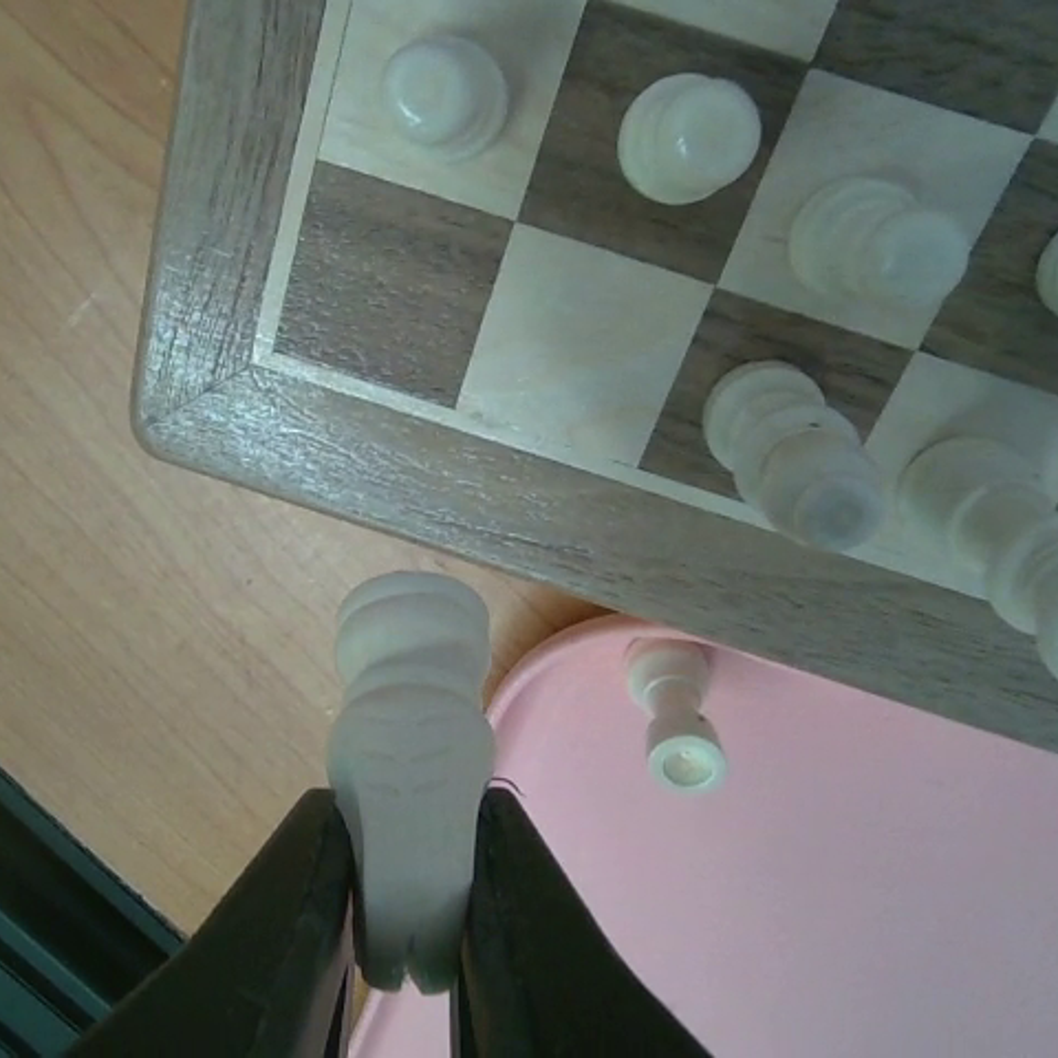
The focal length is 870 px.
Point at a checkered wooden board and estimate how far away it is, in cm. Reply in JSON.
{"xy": [503, 296], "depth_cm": 13.0}
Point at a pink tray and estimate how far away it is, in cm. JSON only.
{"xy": [884, 891], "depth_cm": 19.0}
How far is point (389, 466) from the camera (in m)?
0.144
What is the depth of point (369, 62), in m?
0.120
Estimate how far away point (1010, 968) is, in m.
0.194
